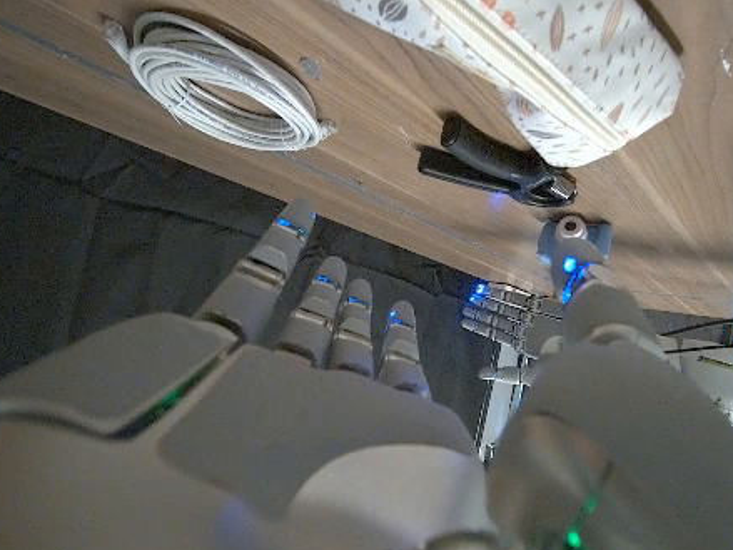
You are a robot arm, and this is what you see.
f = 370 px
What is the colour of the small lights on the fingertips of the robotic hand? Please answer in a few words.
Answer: Bright blue
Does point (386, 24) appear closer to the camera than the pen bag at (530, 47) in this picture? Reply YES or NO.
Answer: NO
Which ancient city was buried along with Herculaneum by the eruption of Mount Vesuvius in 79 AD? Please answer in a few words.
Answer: The city of Pompeii
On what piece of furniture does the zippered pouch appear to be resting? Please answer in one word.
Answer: Table
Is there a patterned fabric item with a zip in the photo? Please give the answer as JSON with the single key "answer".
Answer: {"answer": "yes"}
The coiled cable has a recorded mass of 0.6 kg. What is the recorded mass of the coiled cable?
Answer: The recorded mass of the coiled cable is 0.6 kg.
